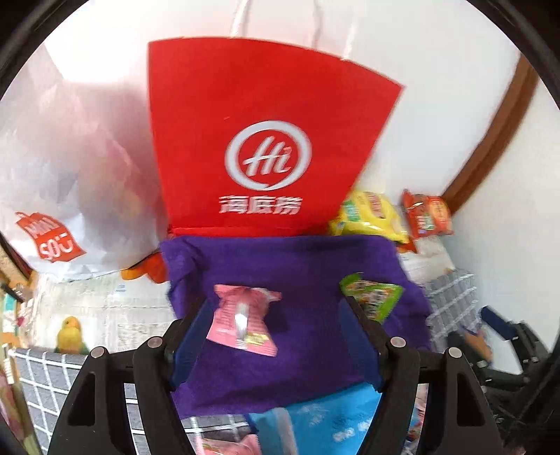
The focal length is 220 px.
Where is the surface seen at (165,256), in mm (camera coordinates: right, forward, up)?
(-137, 244, -16)

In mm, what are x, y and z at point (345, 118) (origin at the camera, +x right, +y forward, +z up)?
(67, 174, 120)

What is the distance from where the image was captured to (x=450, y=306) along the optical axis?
0.321m

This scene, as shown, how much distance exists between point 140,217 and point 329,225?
26.1 centimetres

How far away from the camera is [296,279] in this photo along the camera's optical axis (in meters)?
0.297

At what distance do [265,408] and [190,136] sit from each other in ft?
0.873

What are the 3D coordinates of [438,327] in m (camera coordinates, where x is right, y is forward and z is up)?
(0.295, 0.287, -0.153)

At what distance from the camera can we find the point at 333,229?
0.342m

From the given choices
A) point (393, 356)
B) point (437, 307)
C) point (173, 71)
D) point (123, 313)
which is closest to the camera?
point (393, 356)

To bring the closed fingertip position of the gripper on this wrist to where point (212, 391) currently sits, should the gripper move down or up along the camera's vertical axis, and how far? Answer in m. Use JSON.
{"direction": "down", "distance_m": 0.113}

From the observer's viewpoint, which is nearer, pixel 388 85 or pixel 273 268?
pixel 388 85

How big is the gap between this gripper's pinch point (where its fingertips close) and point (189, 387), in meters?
0.137

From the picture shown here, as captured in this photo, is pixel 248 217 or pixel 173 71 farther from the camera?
pixel 248 217

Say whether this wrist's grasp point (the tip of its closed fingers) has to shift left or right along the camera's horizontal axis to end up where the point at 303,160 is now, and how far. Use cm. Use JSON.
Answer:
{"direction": "right", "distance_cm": 2.9}

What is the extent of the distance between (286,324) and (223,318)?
3.38 inches

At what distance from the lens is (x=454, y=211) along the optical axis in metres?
0.484

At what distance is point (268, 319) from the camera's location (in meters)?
0.257

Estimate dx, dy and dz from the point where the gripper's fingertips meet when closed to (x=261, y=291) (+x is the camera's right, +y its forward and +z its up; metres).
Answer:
(-0.016, 0.108, -0.019)

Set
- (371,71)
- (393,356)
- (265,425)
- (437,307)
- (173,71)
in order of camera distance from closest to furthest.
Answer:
(393,356)
(173,71)
(371,71)
(265,425)
(437,307)

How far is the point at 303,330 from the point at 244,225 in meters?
0.155

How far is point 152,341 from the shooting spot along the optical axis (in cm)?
6.9

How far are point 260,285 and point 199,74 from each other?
0.819 feet

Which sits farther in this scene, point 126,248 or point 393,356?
point 126,248

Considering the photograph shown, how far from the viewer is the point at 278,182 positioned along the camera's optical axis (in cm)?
23.2

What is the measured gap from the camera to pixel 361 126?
0.598 feet

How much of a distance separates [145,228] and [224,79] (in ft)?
0.655

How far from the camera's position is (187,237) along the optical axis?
0.858 feet
